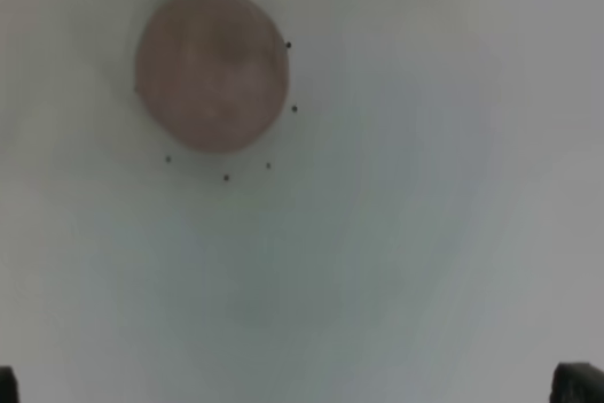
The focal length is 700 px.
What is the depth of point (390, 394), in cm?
31.3
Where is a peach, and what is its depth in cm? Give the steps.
Pixel: (211, 69)
Opposite edges: (155, 11), (270, 126)
Size in the image = √((270 - 155)² + (126 - 11)²) = 163 px
Actual size ≈ 7.1 cm
Distance = focal length · actual size / size in the image = 700 · 7.1 / 163 = 30.5 cm
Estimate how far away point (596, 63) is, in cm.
34.2
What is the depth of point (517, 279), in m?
0.322
